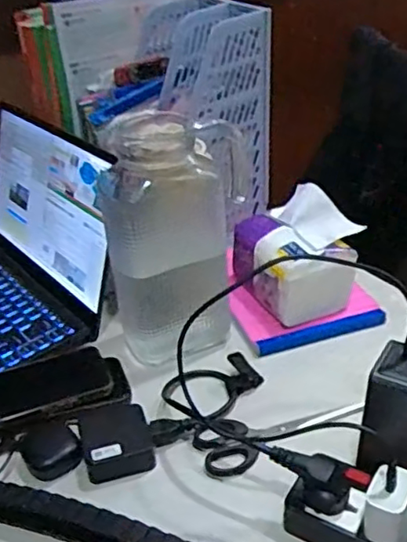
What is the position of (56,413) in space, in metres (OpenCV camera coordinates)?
(-0.152, 0.147, 0.618)

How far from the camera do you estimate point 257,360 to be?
27.52 inches

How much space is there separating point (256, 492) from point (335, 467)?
0.099m

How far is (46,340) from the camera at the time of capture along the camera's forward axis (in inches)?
28.79

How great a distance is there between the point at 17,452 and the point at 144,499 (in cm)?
15.1

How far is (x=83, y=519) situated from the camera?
488 millimetres

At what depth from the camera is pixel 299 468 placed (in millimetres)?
479

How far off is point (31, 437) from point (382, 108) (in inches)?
29.16

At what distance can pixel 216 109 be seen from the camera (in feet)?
2.649

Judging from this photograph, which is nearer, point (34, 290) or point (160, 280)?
point (160, 280)

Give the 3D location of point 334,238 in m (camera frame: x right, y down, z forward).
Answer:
(0.151, -0.036, 0.727)

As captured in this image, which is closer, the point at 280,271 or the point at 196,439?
the point at 196,439

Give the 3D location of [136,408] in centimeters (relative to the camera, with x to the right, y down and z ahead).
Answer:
(-6.7, 13.9, 60.8)

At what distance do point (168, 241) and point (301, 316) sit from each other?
0.198 m

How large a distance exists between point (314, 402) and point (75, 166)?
395 millimetres

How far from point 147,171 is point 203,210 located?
0.231ft

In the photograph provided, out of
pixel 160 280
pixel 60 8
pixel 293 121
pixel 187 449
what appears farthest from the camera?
pixel 293 121

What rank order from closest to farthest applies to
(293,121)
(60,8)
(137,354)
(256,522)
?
(256,522), (137,354), (60,8), (293,121)

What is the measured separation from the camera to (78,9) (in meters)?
0.827

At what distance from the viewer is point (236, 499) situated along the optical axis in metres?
0.543

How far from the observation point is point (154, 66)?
33.17 inches

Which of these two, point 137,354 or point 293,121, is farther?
point 293,121

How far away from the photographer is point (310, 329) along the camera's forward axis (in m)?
0.742
